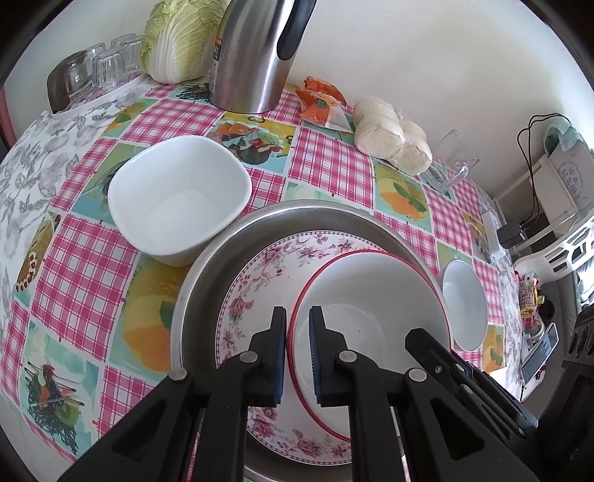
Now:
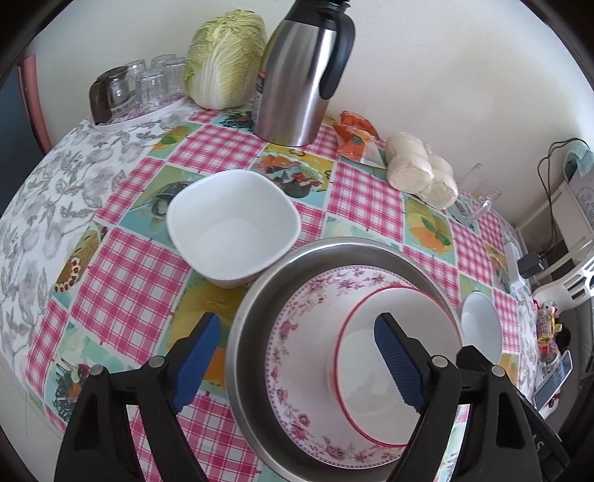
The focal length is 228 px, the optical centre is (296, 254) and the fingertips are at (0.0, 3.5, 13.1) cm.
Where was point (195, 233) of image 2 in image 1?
[142, 209]
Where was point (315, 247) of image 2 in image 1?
[269, 212]
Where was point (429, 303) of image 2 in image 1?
[406, 270]
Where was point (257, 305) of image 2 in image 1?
[203, 281]
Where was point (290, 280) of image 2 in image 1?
[242, 251]
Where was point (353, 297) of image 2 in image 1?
[317, 267]
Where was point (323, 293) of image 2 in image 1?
[281, 264]
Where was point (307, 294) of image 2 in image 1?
[261, 265]
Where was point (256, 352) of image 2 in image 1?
[207, 337]
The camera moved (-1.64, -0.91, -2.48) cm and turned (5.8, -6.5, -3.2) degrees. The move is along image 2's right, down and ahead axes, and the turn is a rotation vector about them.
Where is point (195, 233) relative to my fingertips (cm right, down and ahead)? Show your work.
Match in image 1: (142, 209)
Lens distortion: too large to triangulate
Depth by eye ≈ 22.3 cm
Right of the camera ≈ -10.6 cm
Down from the camera ≈ -2.3 cm
Offset = (right, down, depth) - fingertips = (-10.6, -2.3, 22.3) - (0.0, 3.5, 13.1) = (-10.6, -5.8, 9.2) cm
Between the fingers? no
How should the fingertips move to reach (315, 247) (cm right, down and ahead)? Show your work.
Match in image 1: (269, 212)
Lens distortion: small
Without the rotation = (269, 212) rotated by (-5.8, 6.5, 3.2) degrees = (297, 235)
Shift in x = 297 - 315 = -18 px
Pixels from centre = 297 - 296 = 1 px
Depth = (focal length × move right - pixels from centre × move ahead) / shift = (228 × (-1.64) - 1 × (-2.48)) / (-18) = (-373.92 - (-2.48)) / (-18) = -371.44 / (-18) = 20.6 cm
Right of the camera = (x - centre x) × depth / focal length = (315 - 296) × 20.6 / 228 = 1.7 cm
Down from the camera = (y - centre y) × depth / focal length = (247 - 254) × 20.6 / 228 = -0.6 cm
Offset = (right, down, depth) - fingertips = (1.7, -0.6, 20.6) - (0.0, 3.5, 13.1) = (1.7, -4.1, 7.5) cm
Between the fingers? no
